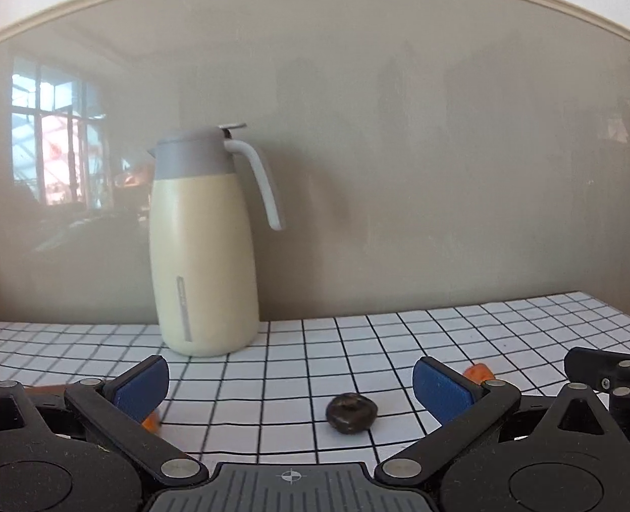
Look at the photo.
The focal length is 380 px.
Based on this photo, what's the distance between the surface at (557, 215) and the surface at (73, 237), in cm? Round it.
Straight line: 85 cm.
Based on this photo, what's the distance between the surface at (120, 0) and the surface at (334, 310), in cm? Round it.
Straight line: 63 cm.
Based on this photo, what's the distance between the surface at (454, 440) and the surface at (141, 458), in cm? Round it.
Straight line: 6 cm.
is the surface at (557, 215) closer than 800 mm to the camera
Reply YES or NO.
YES
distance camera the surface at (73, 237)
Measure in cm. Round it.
About 54 cm.
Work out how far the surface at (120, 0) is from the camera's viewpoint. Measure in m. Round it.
Estimated at 0.46 m.
